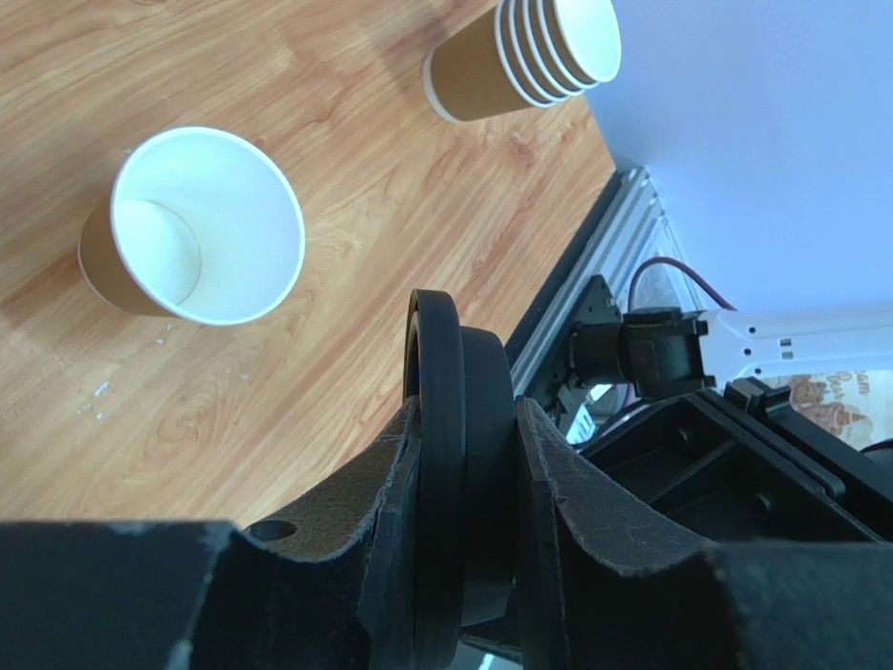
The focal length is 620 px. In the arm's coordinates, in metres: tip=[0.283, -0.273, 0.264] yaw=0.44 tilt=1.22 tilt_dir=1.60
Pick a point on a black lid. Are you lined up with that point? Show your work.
Black lid: pixel (465, 470)
Spot straight below the gripper: (113, 422)
Gap right in the picture ≈ -0.021 m (measured in the arm's xy plane; from this camera angle, the point appears right of the landing spot)
Gap up in the picture ≈ -0.012 m
Picture right, in the arm's axes = (cos(yaw), sin(yaw)) = (cos(0.44), sin(0.44)) = (0.905, 0.426)
Picture up, in the arm's axes = (-sin(yaw), cos(yaw)) = (-0.426, 0.905)
Move = gap right * picture right + gap up * picture up = -0.021 * (0.905, 0.426) + (-0.012) * (-0.426, 0.905) = (-0.014, -0.020) m
Target = tip + move = (0.283, -0.273) + (-0.014, -0.020) = (0.269, -0.293) m
Distance to move = sqrt((-0.014)^2 + (-0.020)^2) = 0.024 m
Lined up (within 0.02 m)? 0.024 >= 0.02, so no
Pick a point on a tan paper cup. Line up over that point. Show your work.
Tan paper cup: pixel (192, 227)
Spot straight below the gripper: (113, 422)
Gap right in the picture ≈ 0.026 m
Gap up in the picture ≈ 0.108 m
Picture right, in the arm's axes = (cos(yaw), sin(yaw)) = (cos(0.44), sin(0.44)) = (0.905, 0.426)
Picture up, in the arm's axes = (-sin(yaw), cos(yaw)) = (-0.426, 0.905)
Move = gap right * picture right + gap up * picture up = 0.026 * (0.905, 0.426) + 0.108 * (-0.426, 0.905) = (-0.022, 0.109) m
Target = tip + move = (0.283, -0.273) + (-0.022, 0.109) = (0.261, -0.164) m
Distance to move = sqrt((-0.022)^2 + 0.109^2) = 0.111 m
Already lined up (within 0.02 m)? 0.111 >= 0.02, so no
